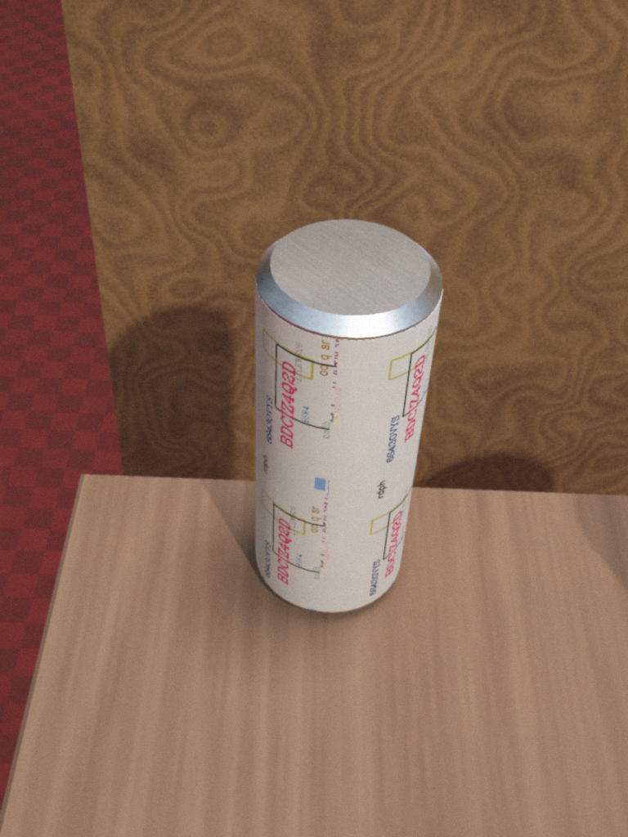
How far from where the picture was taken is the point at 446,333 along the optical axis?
506 mm

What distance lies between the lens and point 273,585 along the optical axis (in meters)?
0.371

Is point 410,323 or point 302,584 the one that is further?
point 302,584

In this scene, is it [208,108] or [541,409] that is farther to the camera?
[541,409]

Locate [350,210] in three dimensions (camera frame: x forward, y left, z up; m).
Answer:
(0.458, -0.016, 0.090)

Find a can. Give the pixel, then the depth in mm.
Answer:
(339, 407), 297 mm

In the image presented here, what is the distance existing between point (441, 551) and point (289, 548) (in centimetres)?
7.2

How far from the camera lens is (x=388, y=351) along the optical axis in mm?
285

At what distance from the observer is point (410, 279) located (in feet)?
0.957

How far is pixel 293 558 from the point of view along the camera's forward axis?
352 mm

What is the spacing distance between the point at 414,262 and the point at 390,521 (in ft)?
0.296

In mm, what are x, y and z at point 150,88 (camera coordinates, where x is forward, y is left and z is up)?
(419, 65, 131)

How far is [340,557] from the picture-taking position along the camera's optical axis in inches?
13.61

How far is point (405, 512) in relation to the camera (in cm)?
35.4

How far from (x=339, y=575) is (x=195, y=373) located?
202 millimetres

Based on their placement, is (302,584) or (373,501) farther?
(302,584)

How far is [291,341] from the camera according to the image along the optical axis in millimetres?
287

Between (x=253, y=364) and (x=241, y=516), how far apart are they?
13.5 centimetres
